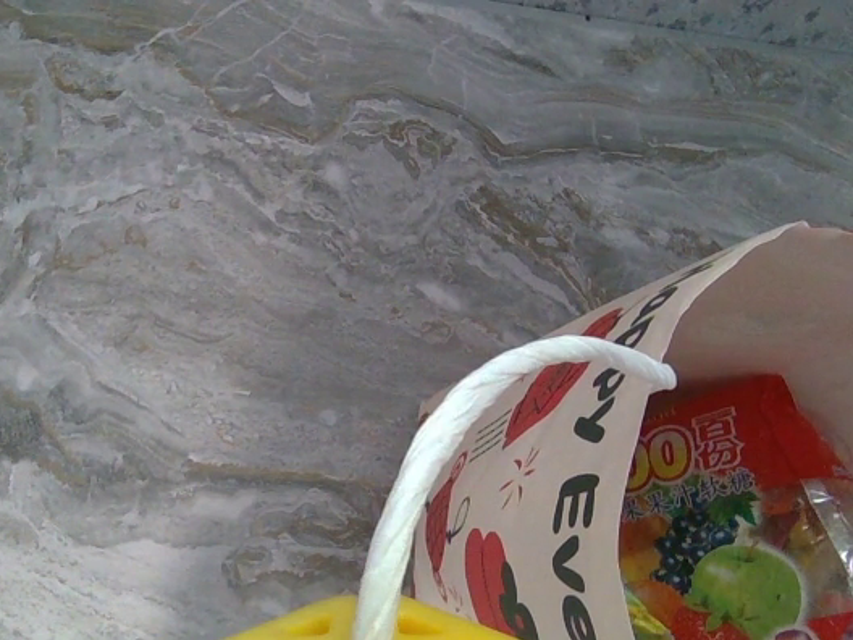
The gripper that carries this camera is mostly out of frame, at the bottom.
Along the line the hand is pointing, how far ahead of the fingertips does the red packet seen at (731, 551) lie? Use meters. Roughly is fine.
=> 0.13 meters
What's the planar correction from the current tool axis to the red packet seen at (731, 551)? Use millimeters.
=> right by 145 millimeters, down by 90 millimeters
